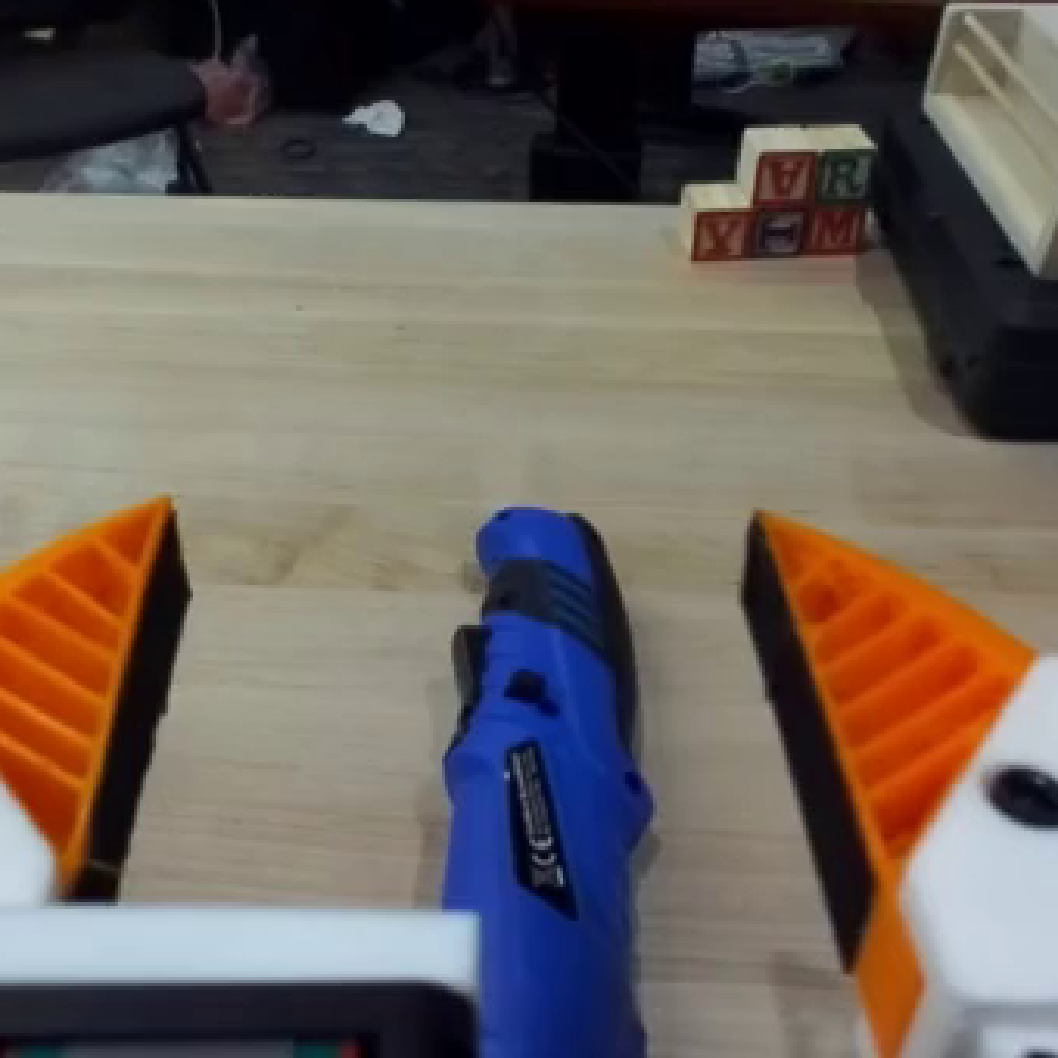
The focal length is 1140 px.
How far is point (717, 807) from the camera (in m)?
0.33
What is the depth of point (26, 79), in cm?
201.1
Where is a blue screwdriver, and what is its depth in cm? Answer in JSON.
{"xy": [539, 751], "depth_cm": 29.7}
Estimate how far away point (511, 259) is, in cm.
59.0
